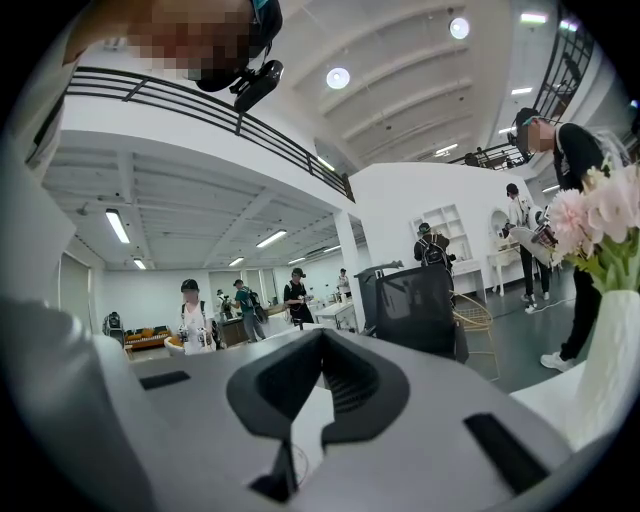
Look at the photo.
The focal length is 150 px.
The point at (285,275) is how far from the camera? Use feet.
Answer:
27.2 feet.
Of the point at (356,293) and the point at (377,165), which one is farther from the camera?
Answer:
The point at (377,165).
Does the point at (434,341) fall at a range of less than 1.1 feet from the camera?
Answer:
No.
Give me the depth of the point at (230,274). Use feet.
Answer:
21.7 feet.
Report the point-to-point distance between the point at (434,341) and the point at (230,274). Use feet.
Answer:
25.6 feet.
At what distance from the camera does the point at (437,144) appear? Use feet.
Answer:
17.5 feet.
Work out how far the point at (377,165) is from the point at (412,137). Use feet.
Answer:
14.1 feet.
